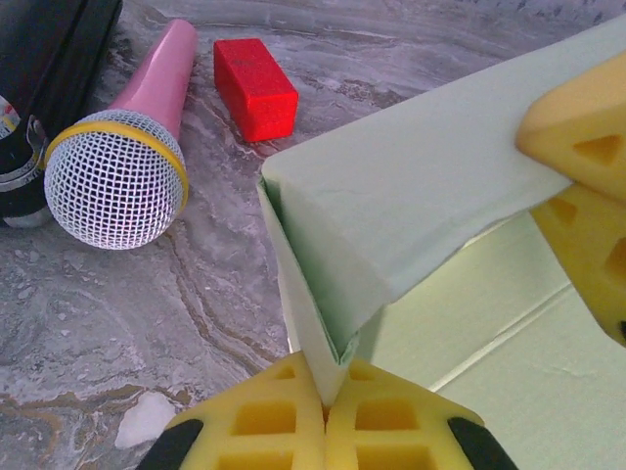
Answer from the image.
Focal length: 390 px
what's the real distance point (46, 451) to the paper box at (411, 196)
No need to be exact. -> 14 centimetres
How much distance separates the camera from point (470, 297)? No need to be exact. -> 16 centimetres
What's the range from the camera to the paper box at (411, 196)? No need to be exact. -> 6 centimetres
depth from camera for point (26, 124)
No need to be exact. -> 13 centimetres
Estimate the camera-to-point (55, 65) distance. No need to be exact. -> 16 centimetres
